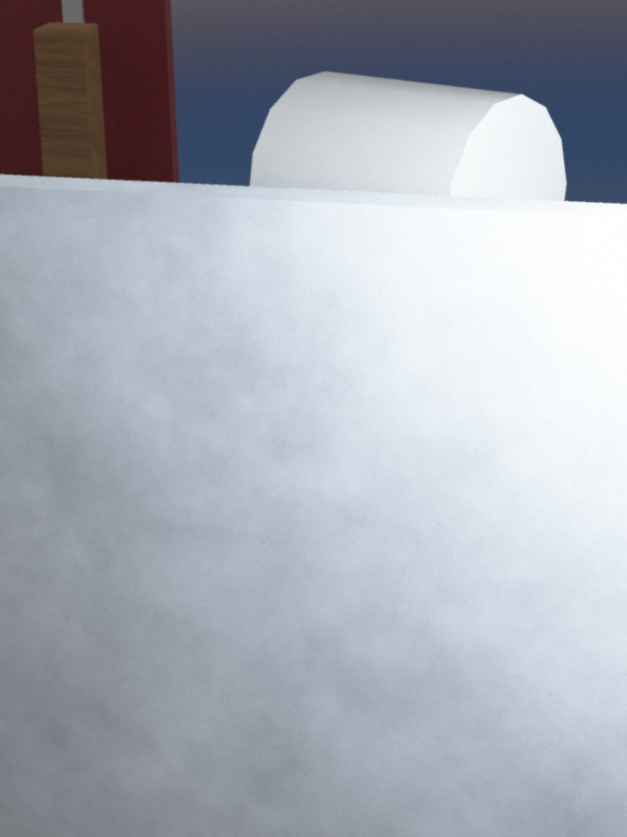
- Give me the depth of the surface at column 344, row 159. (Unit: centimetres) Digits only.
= 104.8
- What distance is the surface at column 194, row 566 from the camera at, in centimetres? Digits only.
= 97.4
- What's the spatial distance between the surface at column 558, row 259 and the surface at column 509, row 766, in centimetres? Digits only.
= 23.3
